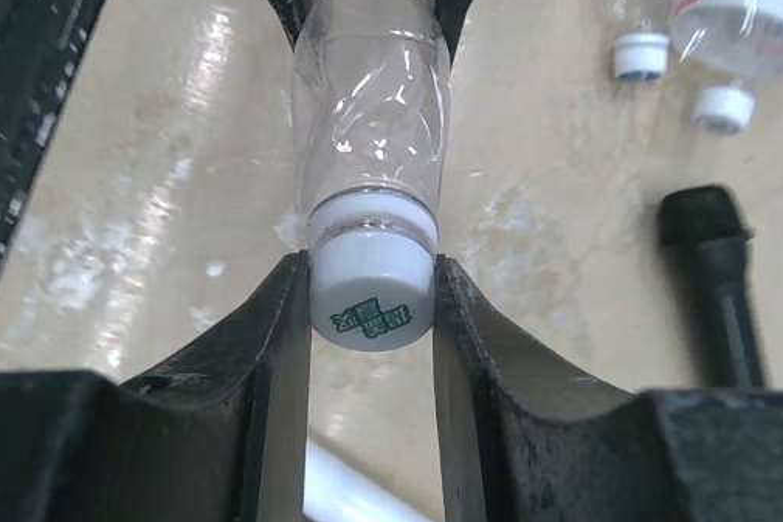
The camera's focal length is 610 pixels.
What width must the gripper clear to close on the white cap at <372, 288>? Measure in mm. Leave out the unit.
27
How far is the white cap at <372, 288> from me, looking through this camera? Measure in mm. Leave out the unit.
131
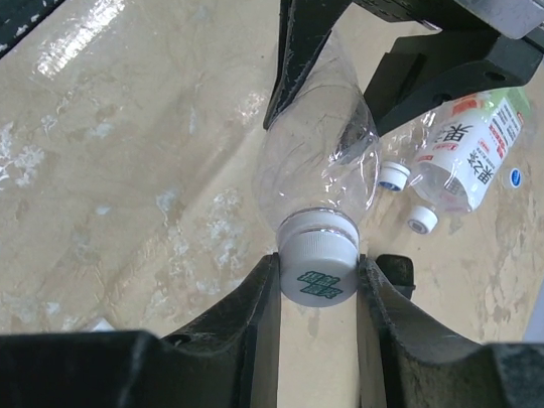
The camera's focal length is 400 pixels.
How far is the bottle at <313, 182> from me, looking through this camera? Measure in mm. Leave out the unit.
159
